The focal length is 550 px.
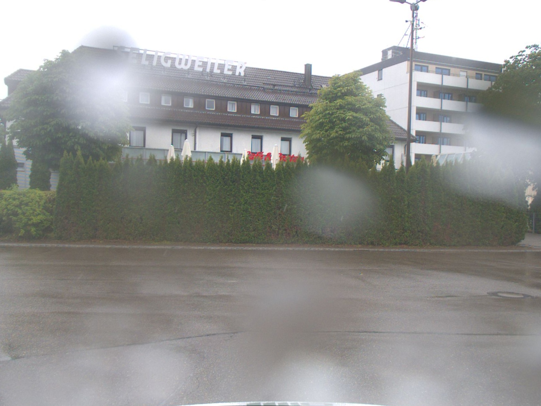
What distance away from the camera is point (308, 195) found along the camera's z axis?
65.0 ft

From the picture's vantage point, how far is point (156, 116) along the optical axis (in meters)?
40.6

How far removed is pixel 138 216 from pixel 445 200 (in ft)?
36.5

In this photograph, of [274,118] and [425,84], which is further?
[425,84]

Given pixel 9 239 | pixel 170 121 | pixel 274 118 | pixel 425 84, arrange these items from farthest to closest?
pixel 425 84, pixel 274 118, pixel 170 121, pixel 9 239

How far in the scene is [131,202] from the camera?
1927 centimetres

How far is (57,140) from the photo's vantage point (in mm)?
22873

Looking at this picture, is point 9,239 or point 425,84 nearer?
point 9,239

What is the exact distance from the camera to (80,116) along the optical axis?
890 inches

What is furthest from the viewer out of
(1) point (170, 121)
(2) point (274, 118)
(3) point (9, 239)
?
(2) point (274, 118)

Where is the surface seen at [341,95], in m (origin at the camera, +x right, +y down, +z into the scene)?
(2.98, -4.31, 22.95)

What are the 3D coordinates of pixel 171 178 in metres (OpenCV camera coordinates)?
(-3.52, -0.82, 19.46)

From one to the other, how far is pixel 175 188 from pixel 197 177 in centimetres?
86

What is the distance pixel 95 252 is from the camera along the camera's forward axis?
19235 mm

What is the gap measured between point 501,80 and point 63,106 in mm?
19518

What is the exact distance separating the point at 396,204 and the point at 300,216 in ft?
11.5

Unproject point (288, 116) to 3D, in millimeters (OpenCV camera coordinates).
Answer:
(1531, -6880, 45738)

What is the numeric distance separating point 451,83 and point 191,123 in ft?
139

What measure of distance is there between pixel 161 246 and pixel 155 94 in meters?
25.2

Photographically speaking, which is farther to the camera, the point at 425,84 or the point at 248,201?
the point at 425,84

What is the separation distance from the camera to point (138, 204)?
764 inches

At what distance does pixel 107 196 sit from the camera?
19175 mm

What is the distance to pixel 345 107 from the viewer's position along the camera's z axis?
73.6 feet
